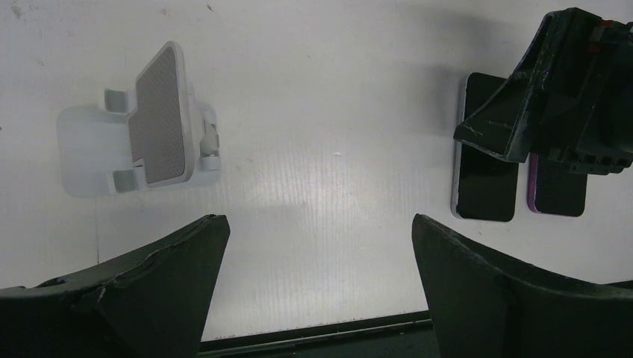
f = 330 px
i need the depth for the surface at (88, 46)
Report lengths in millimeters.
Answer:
245 mm.
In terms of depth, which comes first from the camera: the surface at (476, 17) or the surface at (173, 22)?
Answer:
The surface at (173, 22).
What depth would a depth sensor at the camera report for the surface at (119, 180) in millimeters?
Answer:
204 mm.
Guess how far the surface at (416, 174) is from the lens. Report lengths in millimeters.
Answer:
310 mm.
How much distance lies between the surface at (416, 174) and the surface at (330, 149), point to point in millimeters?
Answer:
88 mm.
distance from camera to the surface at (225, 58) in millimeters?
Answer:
270 mm.
